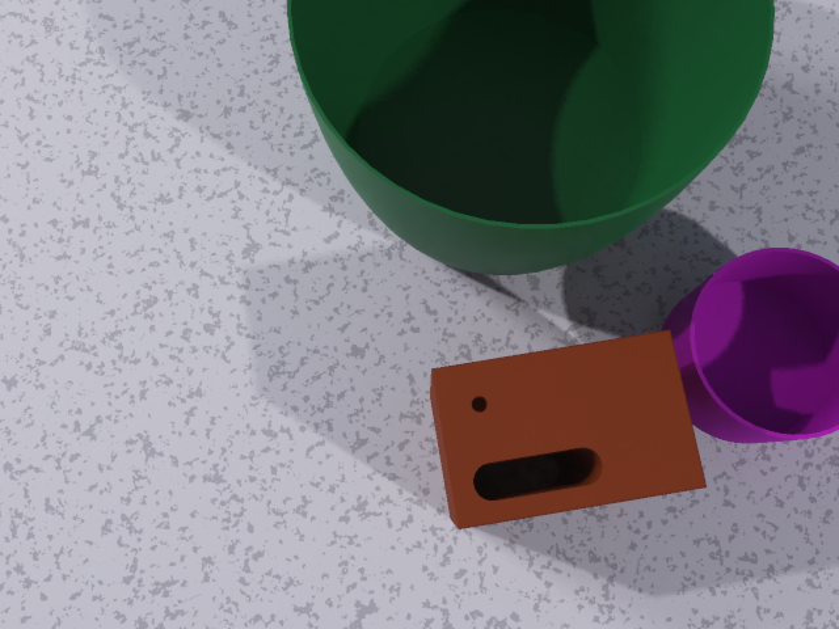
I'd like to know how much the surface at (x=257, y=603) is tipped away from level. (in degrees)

About 0 degrees.

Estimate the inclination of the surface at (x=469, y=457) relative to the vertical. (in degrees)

About 90 degrees.

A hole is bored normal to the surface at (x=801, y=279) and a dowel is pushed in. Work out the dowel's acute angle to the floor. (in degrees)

About 1 degree.

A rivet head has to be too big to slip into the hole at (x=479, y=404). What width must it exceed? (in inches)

About 0.2 inches.

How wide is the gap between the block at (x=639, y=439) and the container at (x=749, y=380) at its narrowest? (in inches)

About 0.6 inches.

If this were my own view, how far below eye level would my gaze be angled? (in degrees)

About 78 degrees.

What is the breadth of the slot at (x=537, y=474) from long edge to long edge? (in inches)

About 0.4 inches.

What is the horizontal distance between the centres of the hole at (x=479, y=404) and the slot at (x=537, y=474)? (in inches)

About 1.0 inches.

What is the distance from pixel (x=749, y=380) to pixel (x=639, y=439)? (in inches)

About 3.9 inches.

